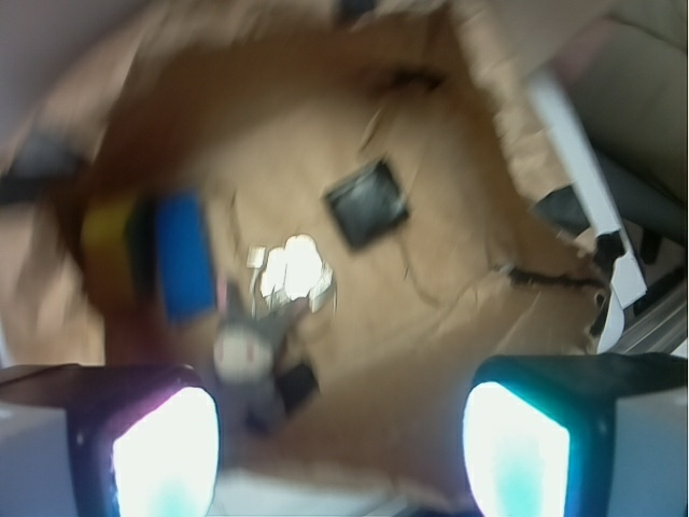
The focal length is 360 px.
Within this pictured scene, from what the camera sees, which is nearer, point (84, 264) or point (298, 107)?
point (84, 264)

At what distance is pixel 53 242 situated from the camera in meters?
0.129

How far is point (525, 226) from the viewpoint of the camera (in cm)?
22.4

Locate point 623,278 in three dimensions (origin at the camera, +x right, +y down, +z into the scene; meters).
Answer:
(0.241, 0.012, 0.272)

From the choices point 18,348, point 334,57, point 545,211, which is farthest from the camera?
point 334,57

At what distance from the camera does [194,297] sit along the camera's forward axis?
214 mm

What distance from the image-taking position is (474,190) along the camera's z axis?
251 millimetres

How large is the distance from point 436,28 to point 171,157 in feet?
0.569

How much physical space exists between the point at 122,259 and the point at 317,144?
14.4 centimetres

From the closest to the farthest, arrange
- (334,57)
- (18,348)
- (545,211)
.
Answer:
(18,348) < (545,211) < (334,57)

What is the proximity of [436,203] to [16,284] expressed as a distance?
0.238m

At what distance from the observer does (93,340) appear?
4.78 inches

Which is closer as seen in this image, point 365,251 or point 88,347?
point 88,347

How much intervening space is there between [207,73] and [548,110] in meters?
0.255

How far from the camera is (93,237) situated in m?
0.179

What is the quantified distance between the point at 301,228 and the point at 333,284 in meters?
0.044

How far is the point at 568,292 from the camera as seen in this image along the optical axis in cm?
17.2

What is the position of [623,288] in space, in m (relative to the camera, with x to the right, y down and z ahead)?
(0.241, 0.020, 0.271)

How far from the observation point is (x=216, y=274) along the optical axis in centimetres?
22.6

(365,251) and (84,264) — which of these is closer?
(84,264)

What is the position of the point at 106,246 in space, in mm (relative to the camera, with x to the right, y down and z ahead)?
(-116, -9, 181)

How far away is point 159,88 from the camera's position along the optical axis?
18.4cm

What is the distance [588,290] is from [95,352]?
0.207m
